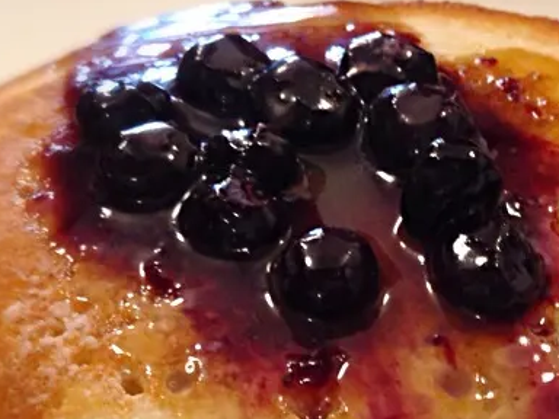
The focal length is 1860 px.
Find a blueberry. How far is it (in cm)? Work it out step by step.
Location: (412, 124)
Endpoints: (363, 141), (465, 106)
Size in the image = sqrt((465 - 363)**2 + (141 - 106)**2) = 108 px
Actual size ~ 1.4 cm
Distance from the camera = focal length * actual size / size in the image = 1860 * 1.4 / 108 = 24.1 cm
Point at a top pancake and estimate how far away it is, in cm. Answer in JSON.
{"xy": [220, 418], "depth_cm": 23.1}
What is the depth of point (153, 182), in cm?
24.2
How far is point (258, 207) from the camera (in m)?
0.236
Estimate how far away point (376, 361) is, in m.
0.233
